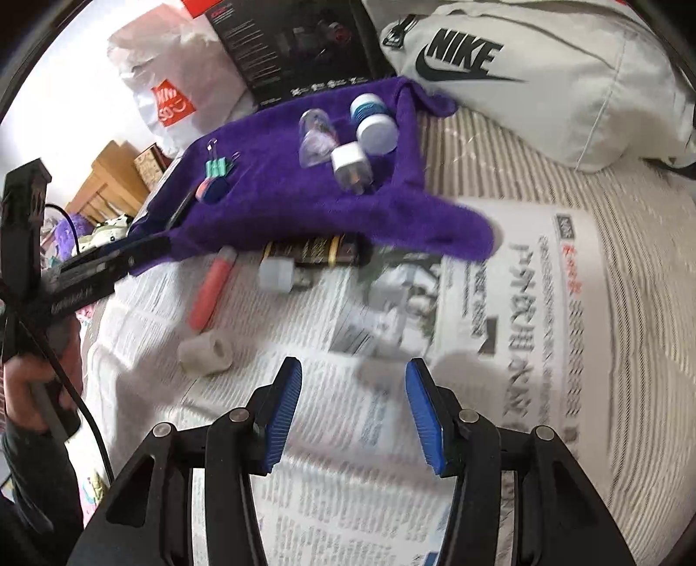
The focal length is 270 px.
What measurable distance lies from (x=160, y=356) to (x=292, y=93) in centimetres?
41.9

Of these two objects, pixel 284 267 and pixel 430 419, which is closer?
pixel 430 419

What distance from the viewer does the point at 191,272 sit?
0.232 m

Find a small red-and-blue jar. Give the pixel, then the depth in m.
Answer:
(210, 188), 0.250 m

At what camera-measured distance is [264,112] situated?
11.02 inches

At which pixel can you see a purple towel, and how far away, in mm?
[279,192], 232 mm

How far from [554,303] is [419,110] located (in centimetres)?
24.3

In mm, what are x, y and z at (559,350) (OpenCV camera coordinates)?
(117, 31, 116)

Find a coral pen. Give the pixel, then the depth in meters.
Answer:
(212, 288), 0.199 meters

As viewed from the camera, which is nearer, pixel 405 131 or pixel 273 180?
pixel 405 131

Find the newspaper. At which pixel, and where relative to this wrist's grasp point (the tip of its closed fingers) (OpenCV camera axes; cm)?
(479, 331), offset (6.9, -1.7, 0.8)

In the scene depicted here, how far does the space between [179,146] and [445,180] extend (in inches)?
19.19

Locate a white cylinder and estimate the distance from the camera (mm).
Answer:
(205, 353), 153 mm

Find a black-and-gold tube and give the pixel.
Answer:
(318,254)

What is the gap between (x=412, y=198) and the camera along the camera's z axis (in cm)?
14.0

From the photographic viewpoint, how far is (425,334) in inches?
5.77

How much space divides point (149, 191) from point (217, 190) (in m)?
0.784

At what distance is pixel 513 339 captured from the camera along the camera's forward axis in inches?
5.07

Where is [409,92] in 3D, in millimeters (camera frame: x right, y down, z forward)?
(58, -208, 210)

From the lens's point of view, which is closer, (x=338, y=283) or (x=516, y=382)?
(x=516, y=382)

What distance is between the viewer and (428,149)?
0.214 meters

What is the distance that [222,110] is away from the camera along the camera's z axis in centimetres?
33.4

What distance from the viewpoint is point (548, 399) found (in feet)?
0.355
